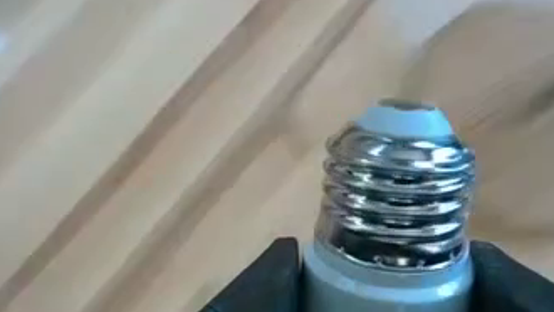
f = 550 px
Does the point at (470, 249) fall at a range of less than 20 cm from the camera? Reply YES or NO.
YES
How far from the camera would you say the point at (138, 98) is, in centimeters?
34.1
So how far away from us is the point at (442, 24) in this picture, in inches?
13.5
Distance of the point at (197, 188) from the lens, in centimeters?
32.6
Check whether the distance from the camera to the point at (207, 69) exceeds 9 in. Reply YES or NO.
YES
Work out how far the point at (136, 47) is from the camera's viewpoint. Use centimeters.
34.9
